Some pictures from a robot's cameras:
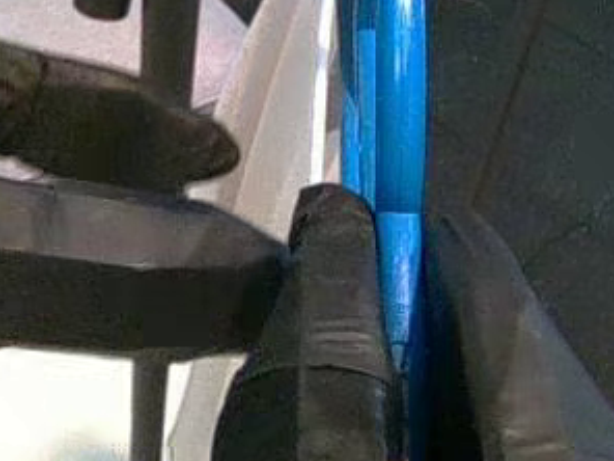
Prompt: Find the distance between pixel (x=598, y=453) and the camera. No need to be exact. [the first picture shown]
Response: 0.07 metres

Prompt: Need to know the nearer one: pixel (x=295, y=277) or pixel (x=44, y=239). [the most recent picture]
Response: pixel (x=295, y=277)

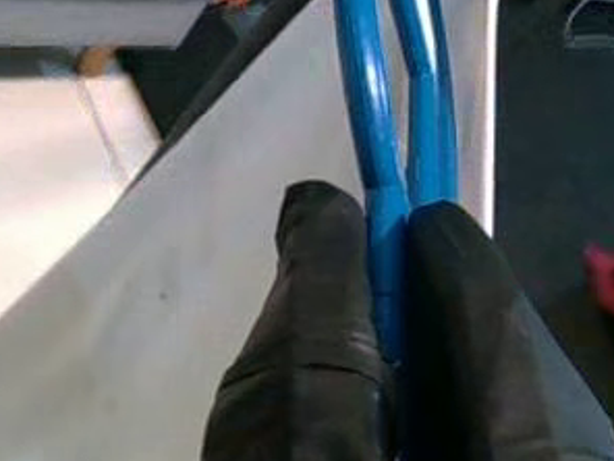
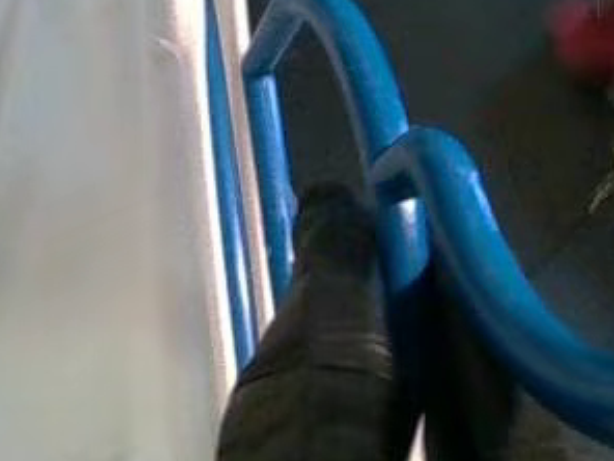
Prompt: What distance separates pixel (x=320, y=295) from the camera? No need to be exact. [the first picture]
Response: 0.07 metres

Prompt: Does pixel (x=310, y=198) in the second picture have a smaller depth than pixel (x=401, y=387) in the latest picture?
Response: no

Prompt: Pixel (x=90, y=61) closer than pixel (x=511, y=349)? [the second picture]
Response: no

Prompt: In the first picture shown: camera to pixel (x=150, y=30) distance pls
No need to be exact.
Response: 0.24 metres

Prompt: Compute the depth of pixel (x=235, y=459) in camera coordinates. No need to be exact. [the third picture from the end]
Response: 0.07 metres

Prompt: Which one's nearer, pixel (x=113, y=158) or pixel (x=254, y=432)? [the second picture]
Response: pixel (x=254, y=432)

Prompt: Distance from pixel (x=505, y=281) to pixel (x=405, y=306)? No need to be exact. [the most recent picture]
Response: 0.01 metres

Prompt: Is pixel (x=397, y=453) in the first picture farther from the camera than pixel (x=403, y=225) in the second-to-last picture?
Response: no

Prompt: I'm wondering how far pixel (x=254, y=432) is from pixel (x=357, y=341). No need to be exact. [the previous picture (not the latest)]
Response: 0.01 metres

